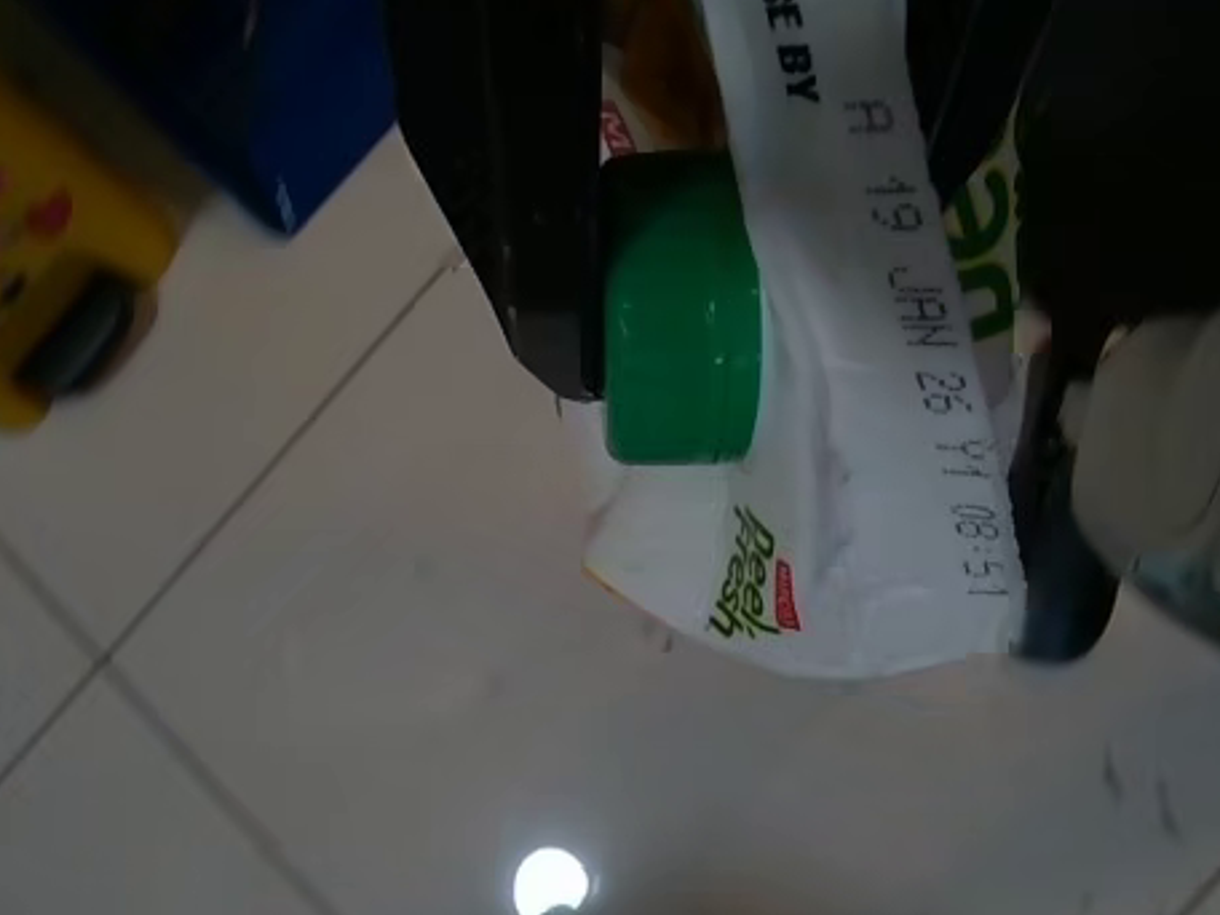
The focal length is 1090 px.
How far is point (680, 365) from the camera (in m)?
0.082
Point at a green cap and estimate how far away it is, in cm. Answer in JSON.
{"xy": [683, 314], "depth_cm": 8.0}
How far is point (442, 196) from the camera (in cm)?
7.6
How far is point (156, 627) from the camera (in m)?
0.707
